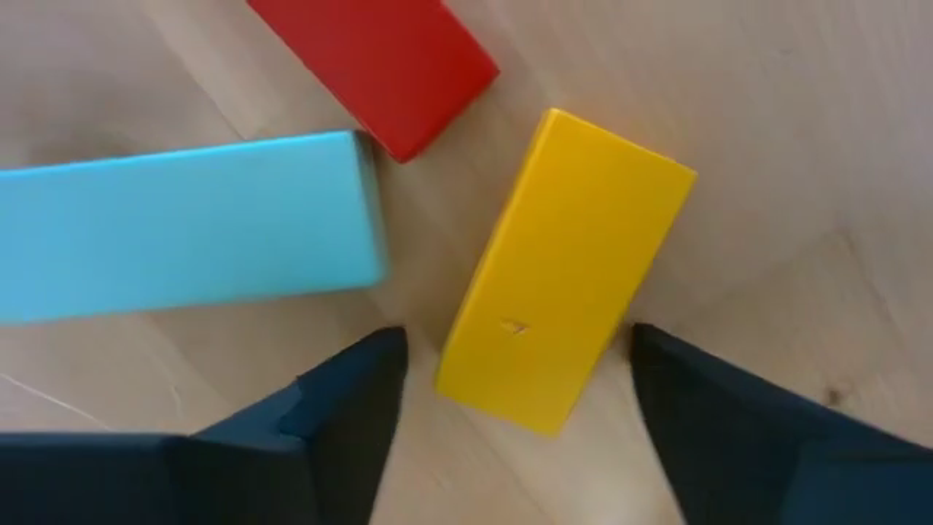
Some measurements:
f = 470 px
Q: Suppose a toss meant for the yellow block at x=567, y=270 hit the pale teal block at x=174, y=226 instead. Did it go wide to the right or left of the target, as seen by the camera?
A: Left
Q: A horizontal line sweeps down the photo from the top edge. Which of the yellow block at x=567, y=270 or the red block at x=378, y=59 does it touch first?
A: The red block
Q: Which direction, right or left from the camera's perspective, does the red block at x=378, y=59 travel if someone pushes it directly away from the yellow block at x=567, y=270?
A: Left
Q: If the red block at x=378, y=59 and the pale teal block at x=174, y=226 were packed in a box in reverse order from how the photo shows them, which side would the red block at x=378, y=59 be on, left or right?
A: Left
